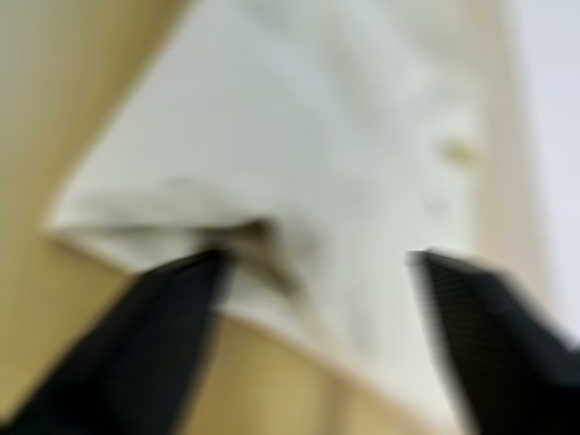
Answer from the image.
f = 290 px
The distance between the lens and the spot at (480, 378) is 0.06 m.
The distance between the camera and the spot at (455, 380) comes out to 0.07 m.
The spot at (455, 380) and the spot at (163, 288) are 0.08 m apart.
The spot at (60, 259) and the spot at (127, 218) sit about 0.02 m from each other.
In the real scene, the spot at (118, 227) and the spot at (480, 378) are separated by 0.10 m, point to point.
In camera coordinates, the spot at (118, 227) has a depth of 0.08 m.
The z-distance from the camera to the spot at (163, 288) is 0.06 m.
